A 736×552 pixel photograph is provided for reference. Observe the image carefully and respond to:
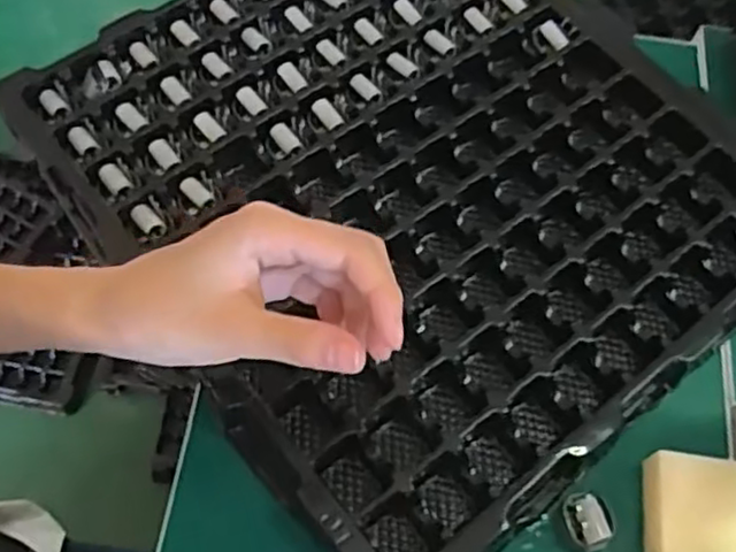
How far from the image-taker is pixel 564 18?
52.4cm

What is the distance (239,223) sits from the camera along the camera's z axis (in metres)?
0.304

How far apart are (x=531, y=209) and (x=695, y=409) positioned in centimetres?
14.7

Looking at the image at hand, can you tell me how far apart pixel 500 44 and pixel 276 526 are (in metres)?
0.340

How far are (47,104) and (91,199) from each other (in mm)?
77

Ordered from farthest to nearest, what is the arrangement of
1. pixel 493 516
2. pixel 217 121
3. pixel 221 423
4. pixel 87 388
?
pixel 87 388, pixel 217 121, pixel 221 423, pixel 493 516

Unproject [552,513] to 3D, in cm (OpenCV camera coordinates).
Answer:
(9.7, 12.5, 40.8)

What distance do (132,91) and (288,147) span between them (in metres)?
0.107

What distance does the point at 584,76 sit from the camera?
0.519m

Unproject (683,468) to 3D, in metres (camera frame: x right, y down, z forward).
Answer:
(0.162, 0.099, 0.397)

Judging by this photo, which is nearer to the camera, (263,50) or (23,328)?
(23,328)

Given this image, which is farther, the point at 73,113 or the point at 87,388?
the point at 87,388

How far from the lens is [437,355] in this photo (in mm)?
413

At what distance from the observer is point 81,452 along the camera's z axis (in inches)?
46.09

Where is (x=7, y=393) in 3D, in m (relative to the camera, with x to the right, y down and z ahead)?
(-0.542, 0.177, 1.167)

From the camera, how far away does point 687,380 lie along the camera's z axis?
44.3 cm

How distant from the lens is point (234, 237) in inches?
11.84

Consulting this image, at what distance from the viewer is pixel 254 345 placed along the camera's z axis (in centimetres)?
29.8

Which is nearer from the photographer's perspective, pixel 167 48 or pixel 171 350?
pixel 171 350

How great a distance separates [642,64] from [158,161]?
0.320m

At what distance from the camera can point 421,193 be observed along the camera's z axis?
48.3 centimetres

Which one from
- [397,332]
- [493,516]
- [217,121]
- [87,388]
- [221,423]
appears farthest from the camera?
[87,388]

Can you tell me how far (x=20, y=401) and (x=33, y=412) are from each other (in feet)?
0.083
